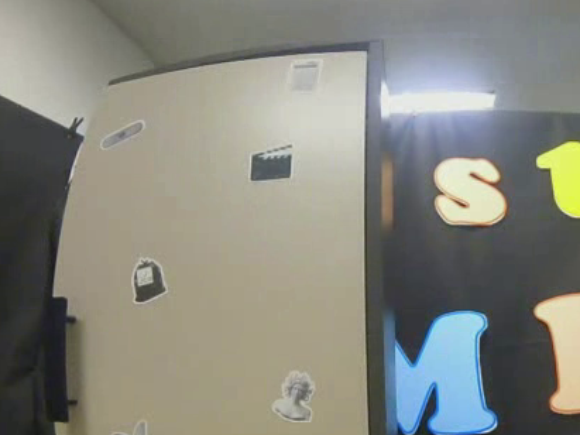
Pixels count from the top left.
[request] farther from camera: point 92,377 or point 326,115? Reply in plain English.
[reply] Out of point 92,377 and point 326,115, the one further from the camera is point 326,115.
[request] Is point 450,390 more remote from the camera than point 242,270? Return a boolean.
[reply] True
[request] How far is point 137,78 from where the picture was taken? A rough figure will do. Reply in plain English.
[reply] Measured from the camera, point 137,78 is 58 centimeters away.
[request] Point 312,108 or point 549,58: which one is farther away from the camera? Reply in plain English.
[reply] Of point 312,108 and point 549,58, the one sitting further away is point 549,58.
